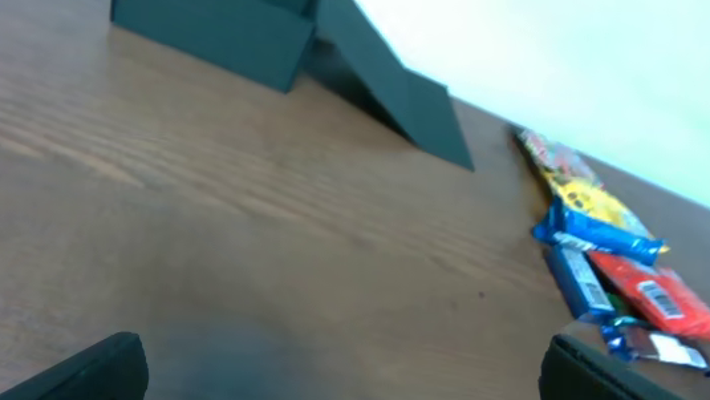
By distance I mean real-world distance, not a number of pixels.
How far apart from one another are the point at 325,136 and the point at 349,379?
244mm

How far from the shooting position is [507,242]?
45.8 cm

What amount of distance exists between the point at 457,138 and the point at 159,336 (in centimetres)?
43.8

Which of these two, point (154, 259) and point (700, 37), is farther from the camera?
point (700, 37)

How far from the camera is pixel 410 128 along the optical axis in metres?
0.515

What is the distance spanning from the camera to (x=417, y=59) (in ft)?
2.077

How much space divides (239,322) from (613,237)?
0.427 metres

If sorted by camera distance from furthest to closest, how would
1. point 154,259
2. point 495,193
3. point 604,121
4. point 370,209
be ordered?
point 604,121, point 495,193, point 370,209, point 154,259

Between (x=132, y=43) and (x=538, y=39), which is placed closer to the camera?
(x=132, y=43)

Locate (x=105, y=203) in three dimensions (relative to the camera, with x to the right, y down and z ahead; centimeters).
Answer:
(-16.2, 0.3, 27.3)

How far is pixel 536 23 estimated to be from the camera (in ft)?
1.999

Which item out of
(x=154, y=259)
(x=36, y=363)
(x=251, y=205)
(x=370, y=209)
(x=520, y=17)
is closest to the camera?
(x=36, y=363)

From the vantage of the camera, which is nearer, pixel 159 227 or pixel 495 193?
pixel 159 227

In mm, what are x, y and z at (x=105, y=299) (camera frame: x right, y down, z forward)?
(-139, 56, 234)

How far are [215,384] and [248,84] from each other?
11.80 inches

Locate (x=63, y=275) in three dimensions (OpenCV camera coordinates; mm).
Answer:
(-163, 42, 232)

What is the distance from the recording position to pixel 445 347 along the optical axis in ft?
1.062

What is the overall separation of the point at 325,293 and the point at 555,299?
0.826ft

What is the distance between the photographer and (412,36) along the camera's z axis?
24.01 inches

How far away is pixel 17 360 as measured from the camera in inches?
7.76

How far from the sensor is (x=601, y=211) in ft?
1.774

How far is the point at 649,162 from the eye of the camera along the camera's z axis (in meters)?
0.790

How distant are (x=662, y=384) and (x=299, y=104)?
451 mm
